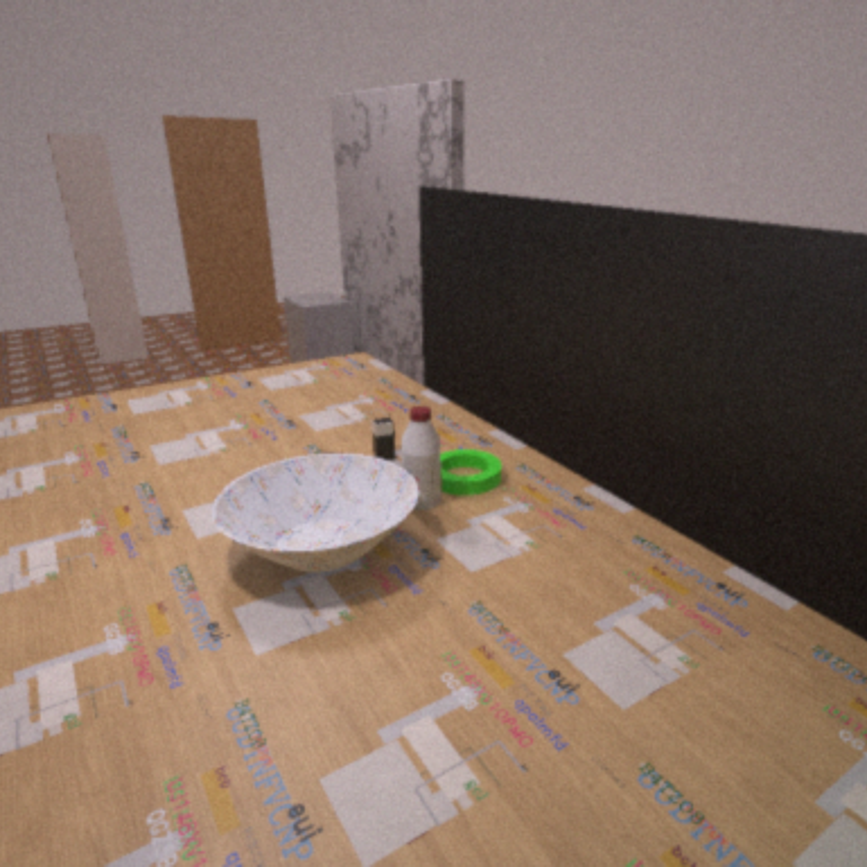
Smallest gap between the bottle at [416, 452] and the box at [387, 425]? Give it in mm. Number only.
122
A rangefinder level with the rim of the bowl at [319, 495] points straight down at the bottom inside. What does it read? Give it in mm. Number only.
69
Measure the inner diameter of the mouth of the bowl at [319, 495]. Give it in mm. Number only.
241
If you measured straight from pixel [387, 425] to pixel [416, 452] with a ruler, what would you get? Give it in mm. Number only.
175
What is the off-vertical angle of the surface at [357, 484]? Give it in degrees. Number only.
43
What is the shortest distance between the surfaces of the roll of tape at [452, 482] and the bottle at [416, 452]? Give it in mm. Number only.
12
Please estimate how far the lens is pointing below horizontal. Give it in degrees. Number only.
23
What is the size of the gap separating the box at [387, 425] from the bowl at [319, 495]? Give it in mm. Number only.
129
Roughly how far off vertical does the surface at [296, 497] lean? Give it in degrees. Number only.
44
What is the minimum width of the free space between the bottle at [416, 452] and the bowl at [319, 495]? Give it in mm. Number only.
20
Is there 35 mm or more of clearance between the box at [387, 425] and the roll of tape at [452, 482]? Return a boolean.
true
